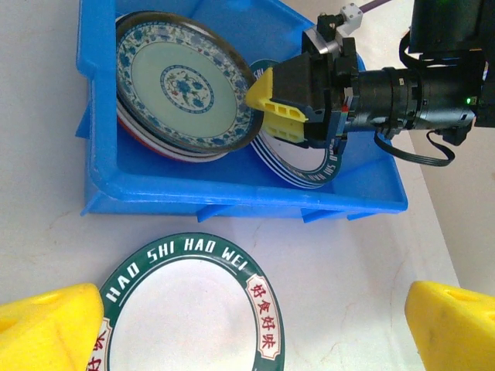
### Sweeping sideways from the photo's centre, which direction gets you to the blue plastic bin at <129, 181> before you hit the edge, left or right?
left

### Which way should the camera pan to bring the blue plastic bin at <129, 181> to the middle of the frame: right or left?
left

